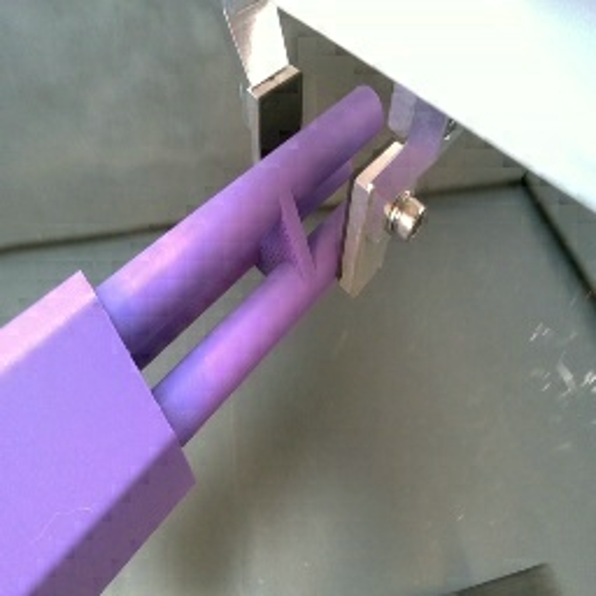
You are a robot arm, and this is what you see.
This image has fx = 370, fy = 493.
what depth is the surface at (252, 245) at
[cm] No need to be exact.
12 cm or so.

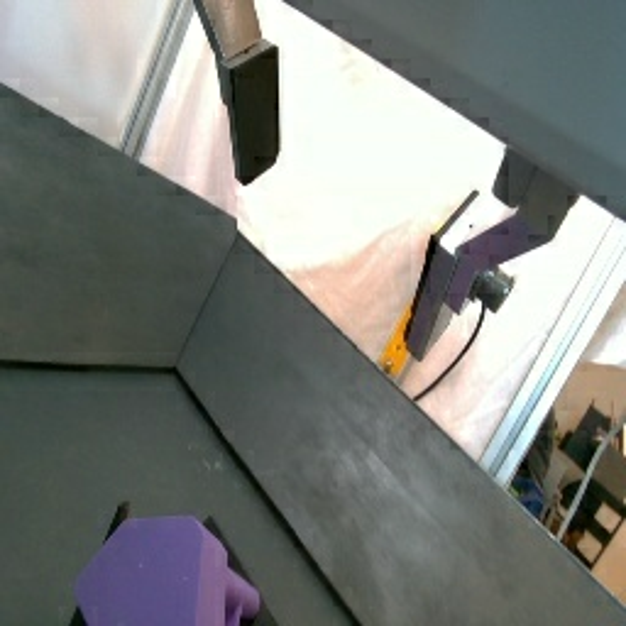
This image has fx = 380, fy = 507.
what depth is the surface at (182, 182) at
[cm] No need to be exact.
87 cm or so.

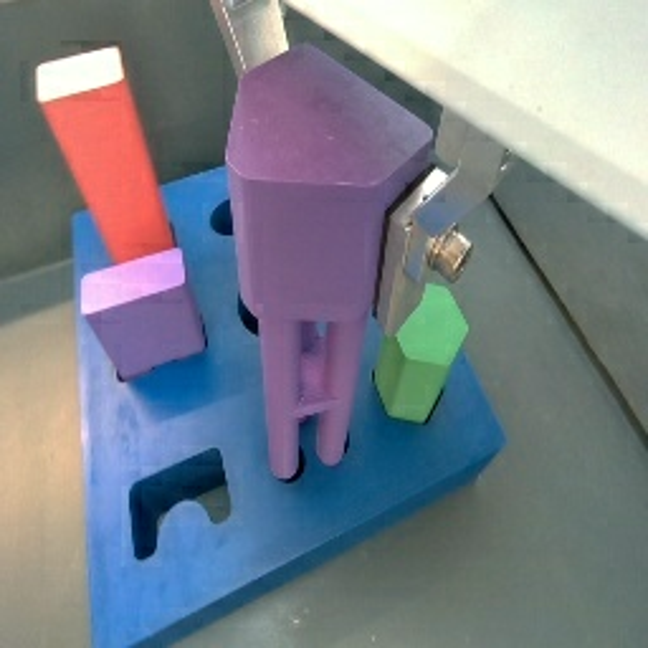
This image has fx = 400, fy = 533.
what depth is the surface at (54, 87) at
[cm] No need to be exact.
19 cm or so.

